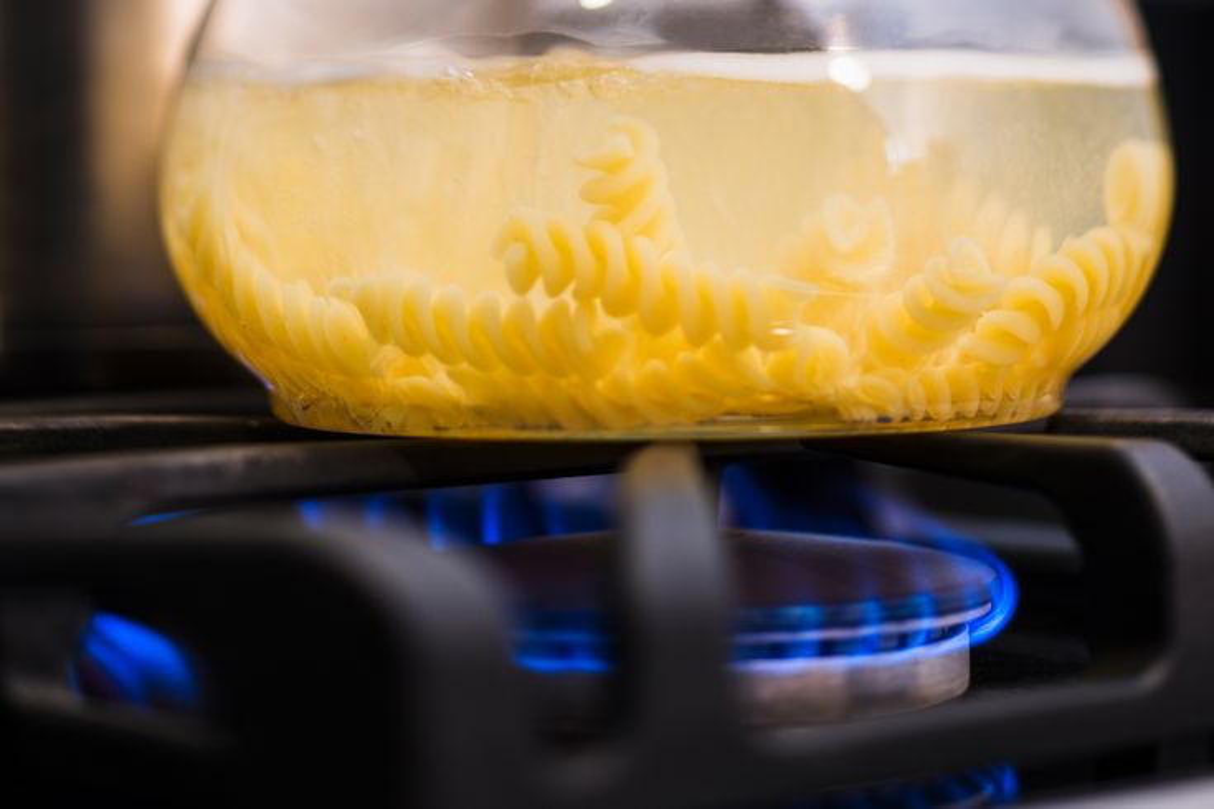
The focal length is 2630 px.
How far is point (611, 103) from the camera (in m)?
0.42
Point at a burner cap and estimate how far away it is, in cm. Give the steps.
Pixel: (782, 621)
Opposite edges: (519, 616), (995, 611)
Size in pixels = √((995 - 519)² + (616 - 611)²) = 476 px
Physical size ≈ 7.3 cm
Depth = focal length × physical size / size in pixels = 2630 × 7.3 / 476 = 40.3 cm
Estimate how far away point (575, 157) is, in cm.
41.4
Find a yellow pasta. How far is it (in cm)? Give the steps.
Pixel: (649, 281)
Opposite edges: (501, 241), (788, 321)
Size in pixels = √((788 - 501)² + (321 - 241)²) = 298 px
Physical size ≈ 4.6 cm
Depth = focal length × physical size / size in pixels = 2630 × 4.6 / 298 = 40.6 cm
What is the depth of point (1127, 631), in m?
0.38
